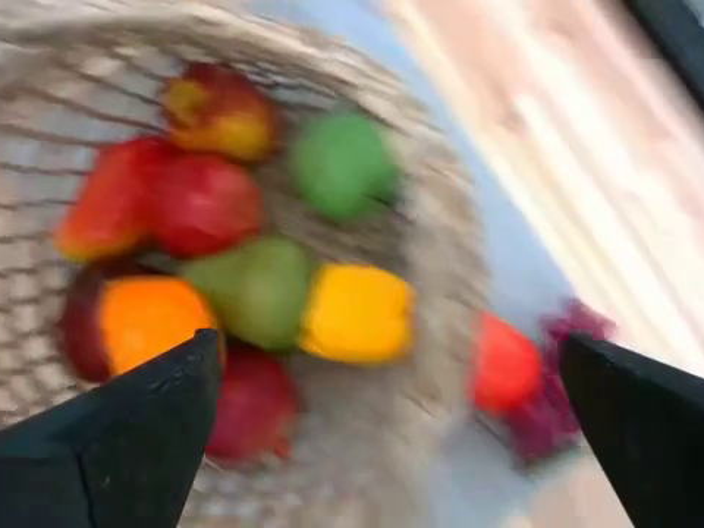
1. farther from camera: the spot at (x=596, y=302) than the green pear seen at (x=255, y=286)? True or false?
true
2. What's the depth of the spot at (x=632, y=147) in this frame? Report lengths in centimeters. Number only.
44.0
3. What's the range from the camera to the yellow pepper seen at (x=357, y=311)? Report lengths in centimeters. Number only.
31.7
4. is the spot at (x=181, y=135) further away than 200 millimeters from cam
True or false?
true
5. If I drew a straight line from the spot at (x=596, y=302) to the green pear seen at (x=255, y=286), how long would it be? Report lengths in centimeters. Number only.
29.1
